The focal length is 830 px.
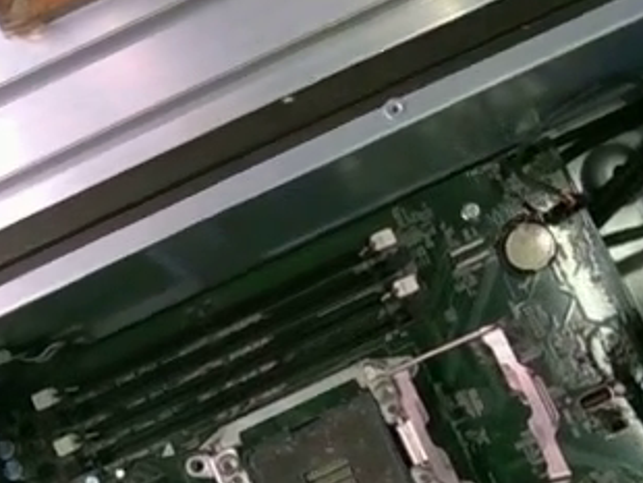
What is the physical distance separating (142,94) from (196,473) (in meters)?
0.17

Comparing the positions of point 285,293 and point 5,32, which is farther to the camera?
point 5,32

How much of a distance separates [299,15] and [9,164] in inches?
5.74

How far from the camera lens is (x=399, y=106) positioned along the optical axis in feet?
0.65

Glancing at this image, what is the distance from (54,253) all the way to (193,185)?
0.118 ft

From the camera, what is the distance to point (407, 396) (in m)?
0.32

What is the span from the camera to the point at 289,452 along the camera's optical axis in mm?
326

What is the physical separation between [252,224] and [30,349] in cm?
10.4

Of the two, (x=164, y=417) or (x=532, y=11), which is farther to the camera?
(x=164, y=417)

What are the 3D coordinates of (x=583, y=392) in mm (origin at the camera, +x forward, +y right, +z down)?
(331, 107, 62)

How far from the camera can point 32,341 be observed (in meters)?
0.30

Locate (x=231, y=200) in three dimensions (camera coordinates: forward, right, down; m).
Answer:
(0.194, -0.021, -0.009)

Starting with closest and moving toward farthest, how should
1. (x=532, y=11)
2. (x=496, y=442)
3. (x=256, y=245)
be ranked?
(x=532, y=11)
(x=256, y=245)
(x=496, y=442)

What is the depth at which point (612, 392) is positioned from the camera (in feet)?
1.05

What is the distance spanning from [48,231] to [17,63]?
214 millimetres

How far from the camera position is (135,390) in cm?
33.1

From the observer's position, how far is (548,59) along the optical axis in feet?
0.65

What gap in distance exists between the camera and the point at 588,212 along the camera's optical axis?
0.35 metres

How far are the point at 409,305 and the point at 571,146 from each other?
108 millimetres

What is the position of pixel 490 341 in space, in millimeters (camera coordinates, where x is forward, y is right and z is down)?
(333, 69, 41)

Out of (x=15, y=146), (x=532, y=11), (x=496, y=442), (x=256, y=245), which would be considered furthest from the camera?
(x=15, y=146)

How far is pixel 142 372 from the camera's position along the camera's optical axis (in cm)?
33.2
